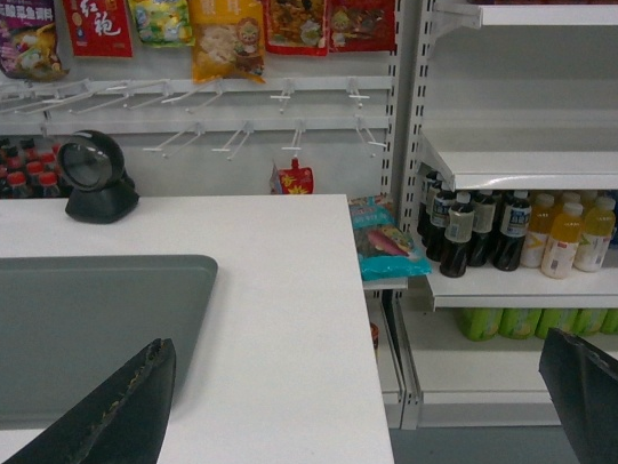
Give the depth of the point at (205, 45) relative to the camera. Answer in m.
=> approx. 1.044 m
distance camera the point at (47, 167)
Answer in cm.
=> approx. 103.9 cm
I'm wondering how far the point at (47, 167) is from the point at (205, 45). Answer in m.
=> approx. 0.447 m
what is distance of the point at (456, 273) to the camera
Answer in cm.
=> approx. 107.1 cm
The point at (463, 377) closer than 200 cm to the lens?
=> yes
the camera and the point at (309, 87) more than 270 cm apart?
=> no
